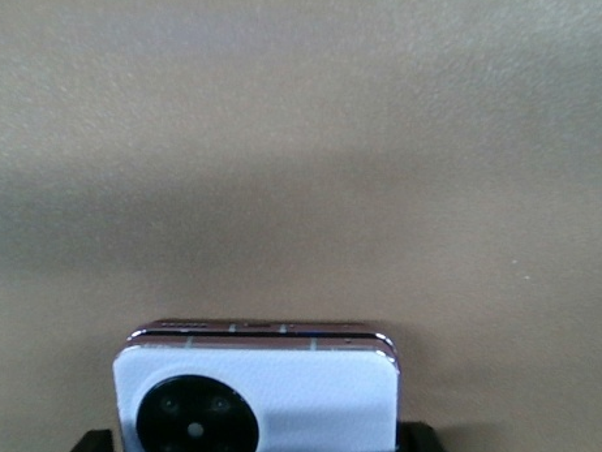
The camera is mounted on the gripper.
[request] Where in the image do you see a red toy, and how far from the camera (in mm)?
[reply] not visible
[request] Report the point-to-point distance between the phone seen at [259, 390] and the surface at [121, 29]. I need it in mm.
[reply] about 96 millimeters
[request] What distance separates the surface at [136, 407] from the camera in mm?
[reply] about 127 millimeters
